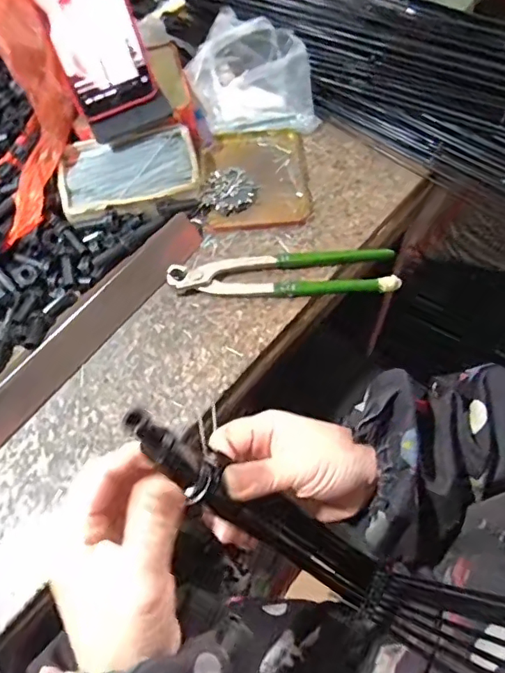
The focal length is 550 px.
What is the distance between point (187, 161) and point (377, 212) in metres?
0.192

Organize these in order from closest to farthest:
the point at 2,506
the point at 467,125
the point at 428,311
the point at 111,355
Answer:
the point at 2,506
the point at 111,355
the point at 467,125
the point at 428,311

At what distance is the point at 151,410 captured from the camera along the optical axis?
44.8cm

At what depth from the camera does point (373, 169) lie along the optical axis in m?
0.550

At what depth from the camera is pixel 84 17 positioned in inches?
17.88

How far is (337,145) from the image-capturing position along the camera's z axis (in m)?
0.560

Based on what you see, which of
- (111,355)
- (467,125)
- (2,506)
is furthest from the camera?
(467,125)

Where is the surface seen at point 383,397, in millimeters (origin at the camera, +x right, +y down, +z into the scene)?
(80, 37, 338)

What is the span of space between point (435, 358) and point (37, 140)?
50.3 cm

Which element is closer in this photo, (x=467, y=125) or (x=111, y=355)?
(x=111, y=355)

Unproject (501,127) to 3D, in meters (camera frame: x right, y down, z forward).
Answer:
(0.237, -0.200, 0.513)

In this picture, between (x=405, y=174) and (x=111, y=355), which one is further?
(x=405, y=174)

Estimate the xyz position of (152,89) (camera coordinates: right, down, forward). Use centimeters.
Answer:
(-9.7, -24.0, 51.4)

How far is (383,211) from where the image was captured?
0.521 m

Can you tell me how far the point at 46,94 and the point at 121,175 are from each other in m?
0.100

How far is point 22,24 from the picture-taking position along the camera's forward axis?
49.7cm

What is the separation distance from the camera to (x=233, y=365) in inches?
18.18

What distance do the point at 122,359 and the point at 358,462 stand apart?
0.734 ft

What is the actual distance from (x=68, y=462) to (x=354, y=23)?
20.98 inches

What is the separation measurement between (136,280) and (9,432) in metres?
0.167

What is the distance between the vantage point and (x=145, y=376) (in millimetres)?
459

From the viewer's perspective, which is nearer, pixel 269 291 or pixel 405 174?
pixel 269 291

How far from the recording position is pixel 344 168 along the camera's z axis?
54.5cm
